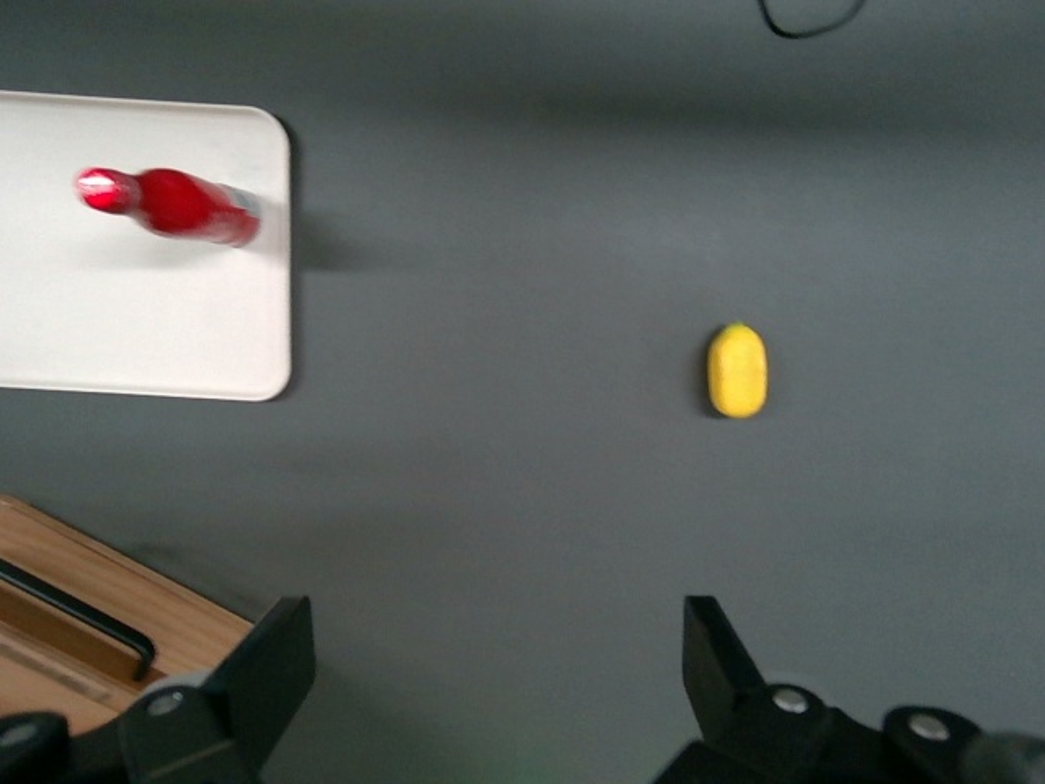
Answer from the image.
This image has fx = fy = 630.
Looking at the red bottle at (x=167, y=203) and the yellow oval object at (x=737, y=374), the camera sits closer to the red bottle.
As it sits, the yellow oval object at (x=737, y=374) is 48 mm tall.
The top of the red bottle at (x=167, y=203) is 170 mm above the table.
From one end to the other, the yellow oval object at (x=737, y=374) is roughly 84 mm.
